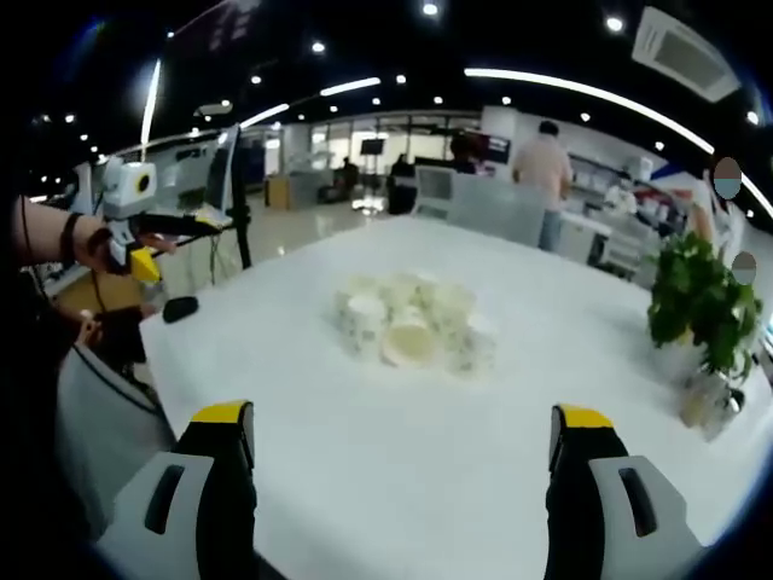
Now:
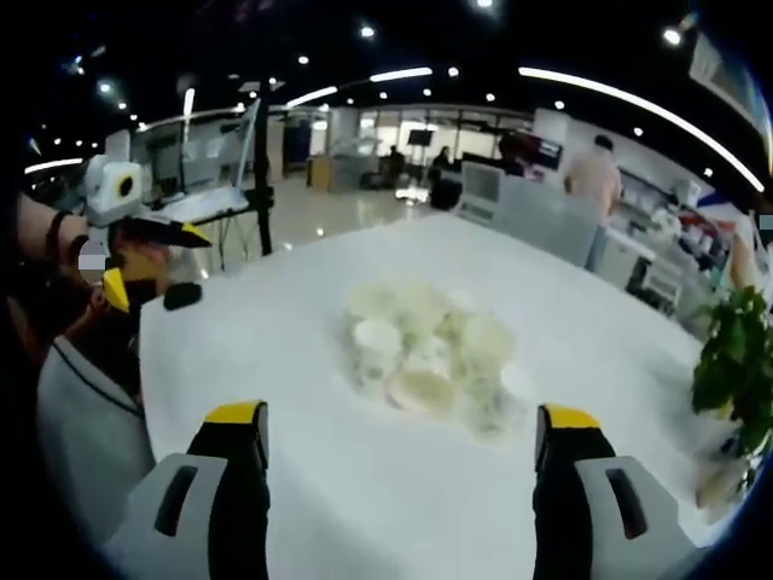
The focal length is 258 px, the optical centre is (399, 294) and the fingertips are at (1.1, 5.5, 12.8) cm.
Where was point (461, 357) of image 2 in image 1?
[434, 318]
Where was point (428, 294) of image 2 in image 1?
[400, 276]
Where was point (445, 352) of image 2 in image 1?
[420, 315]
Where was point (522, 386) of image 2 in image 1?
[485, 326]
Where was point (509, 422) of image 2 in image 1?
[481, 355]
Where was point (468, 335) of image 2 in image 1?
[437, 297]
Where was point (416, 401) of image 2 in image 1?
[404, 356]
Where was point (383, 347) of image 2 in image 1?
[373, 311]
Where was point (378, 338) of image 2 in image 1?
[368, 304]
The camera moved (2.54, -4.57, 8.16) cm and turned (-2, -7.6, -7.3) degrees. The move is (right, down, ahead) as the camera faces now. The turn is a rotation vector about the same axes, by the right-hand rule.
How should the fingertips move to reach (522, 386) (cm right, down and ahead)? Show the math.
Same point in image 1: (485, 326)
Lens distortion: too large to triangulate
Depth by eye ~ 23.2 cm
Right of the camera ~ 12.6 cm
Down from the camera ~ 9.5 cm
From the fingertips = (right, down, depth) - fingertips = (12.6, 9.5, 23.2) - (1.1, 5.5, 12.8) = (11.5, 4.0, 10.4) cm
Between the fingers? no
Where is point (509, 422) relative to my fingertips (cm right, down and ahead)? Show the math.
Same point in image 1: (481, 355)
Lens distortion: too large to triangulate
Depth by eye ~ 23.4 cm
Right of the camera ~ 11.7 cm
Down from the camera ~ 13.7 cm
From the fingertips = (right, down, depth) - fingertips = (11.7, 13.7, 23.4) - (1.1, 5.5, 12.8) = (10.6, 8.2, 10.6) cm
Between the fingers? no
